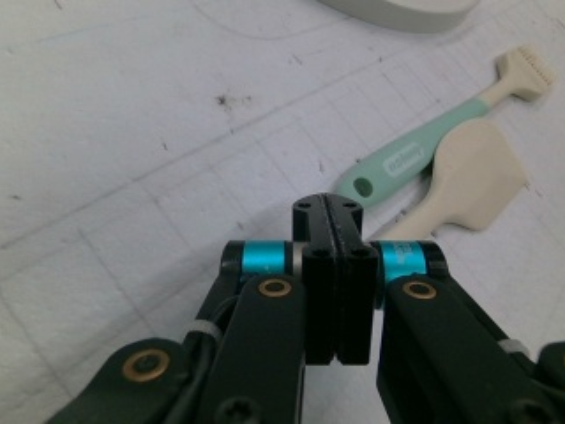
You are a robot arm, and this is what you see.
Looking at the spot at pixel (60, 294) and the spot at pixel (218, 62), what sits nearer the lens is the spot at pixel (60, 294).
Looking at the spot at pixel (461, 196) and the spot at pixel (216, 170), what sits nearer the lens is the spot at pixel (216, 170).
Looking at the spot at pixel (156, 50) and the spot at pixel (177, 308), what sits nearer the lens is the spot at pixel (177, 308).
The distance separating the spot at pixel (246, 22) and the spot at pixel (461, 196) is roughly four inches.
